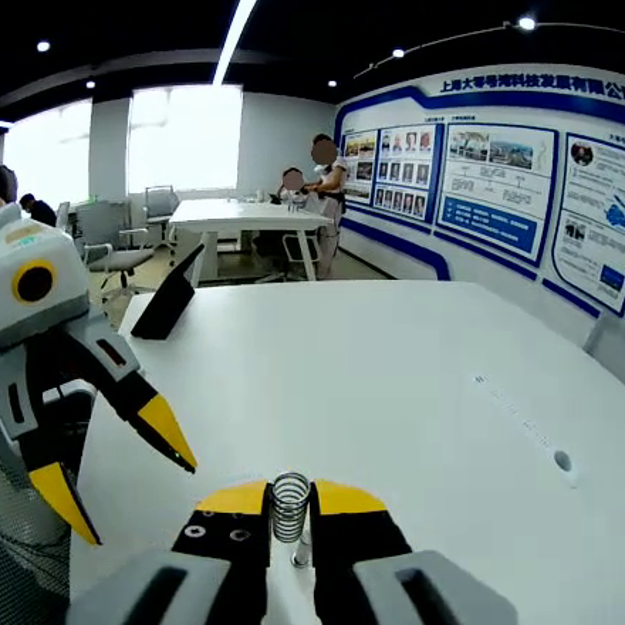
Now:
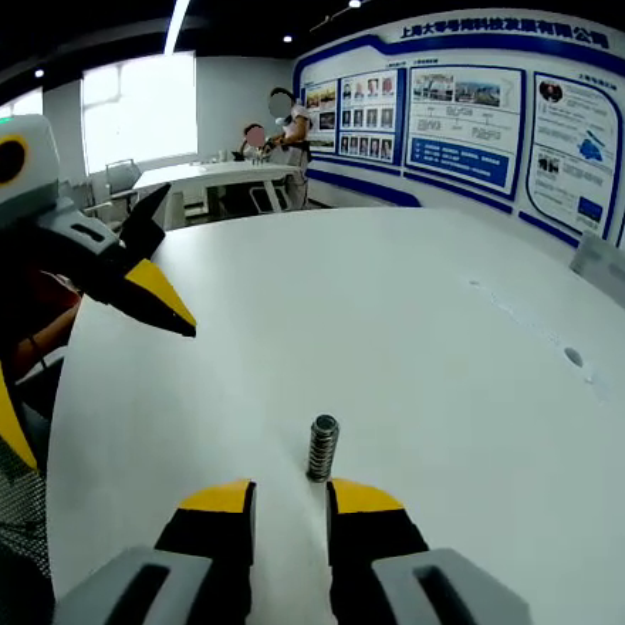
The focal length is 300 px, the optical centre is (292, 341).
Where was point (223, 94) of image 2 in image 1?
[266, 131]
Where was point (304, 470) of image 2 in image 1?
[287, 554]
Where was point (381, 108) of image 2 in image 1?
[417, 164]
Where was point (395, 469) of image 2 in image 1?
hidden
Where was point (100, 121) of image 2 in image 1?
[145, 142]
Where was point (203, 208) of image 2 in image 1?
[236, 245]
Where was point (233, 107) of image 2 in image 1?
[275, 145]
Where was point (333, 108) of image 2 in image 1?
[371, 159]
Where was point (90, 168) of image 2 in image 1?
[130, 188]
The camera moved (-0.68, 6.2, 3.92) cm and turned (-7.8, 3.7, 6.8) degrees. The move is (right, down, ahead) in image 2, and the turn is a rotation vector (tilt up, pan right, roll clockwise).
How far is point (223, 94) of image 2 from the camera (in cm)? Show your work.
Same point in image 1: (266, 131)
Lens distortion: too large to triangulate
Depth by eye ≈ 321.5 cm
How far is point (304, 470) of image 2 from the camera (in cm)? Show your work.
Same point in image 1: (287, 554)
Lens distortion: too large to triangulate
Depth by eye ≈ 19.0 cm
